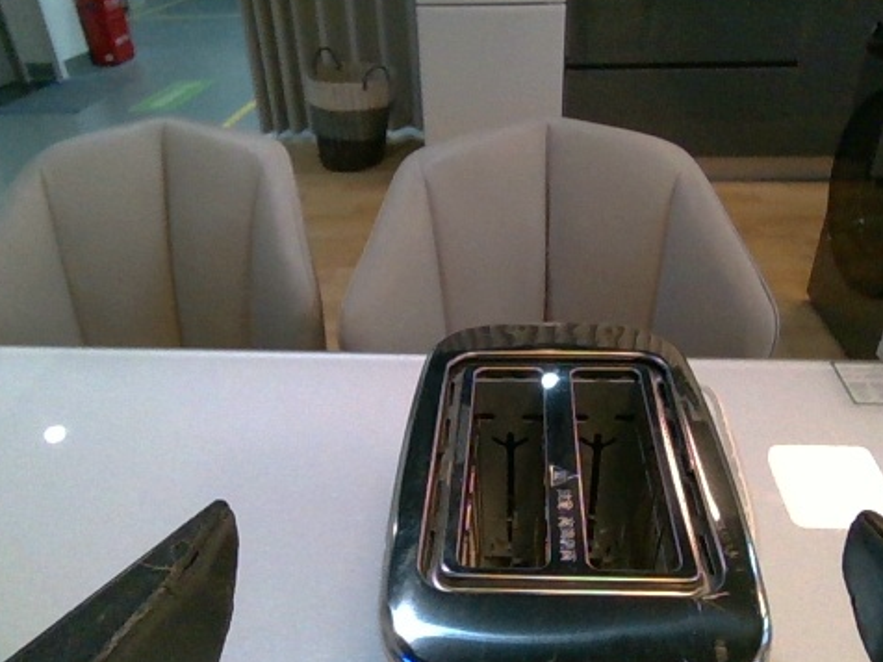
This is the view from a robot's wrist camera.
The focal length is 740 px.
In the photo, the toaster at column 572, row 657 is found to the right of the gripper.
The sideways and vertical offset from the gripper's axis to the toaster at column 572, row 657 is 25 millimeters right and 152 millimeters down.
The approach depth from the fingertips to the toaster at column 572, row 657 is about 100 millimeters.
